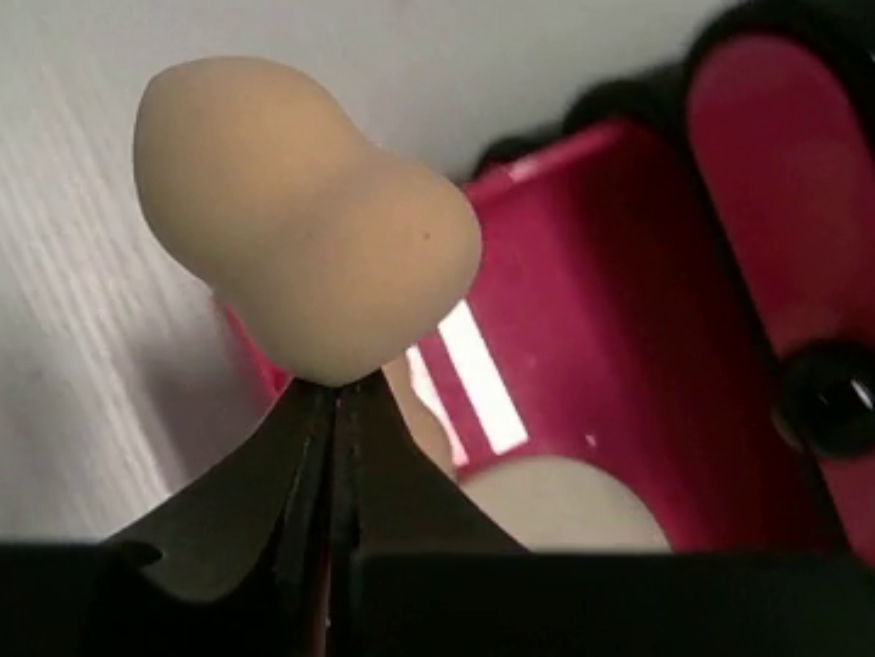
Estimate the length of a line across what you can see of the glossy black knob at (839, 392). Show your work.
Physical size ~ 2.7 cm
Edges: (839, 341), (839, 458)
Apparent size = 458 - 341 = 117 px
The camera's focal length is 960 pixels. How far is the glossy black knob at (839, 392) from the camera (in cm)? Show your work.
Distance = focal length * physical size / apparent size = 960 * 2.7 / 117 = 22.2 cm
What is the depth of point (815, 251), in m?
0.23
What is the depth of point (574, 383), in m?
0.30
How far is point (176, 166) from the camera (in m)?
0.14
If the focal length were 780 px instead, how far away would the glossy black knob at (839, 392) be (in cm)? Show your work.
Distance = focal length * physical size / apparent size = 780 * 2.7 / 117 = 18.0 cm
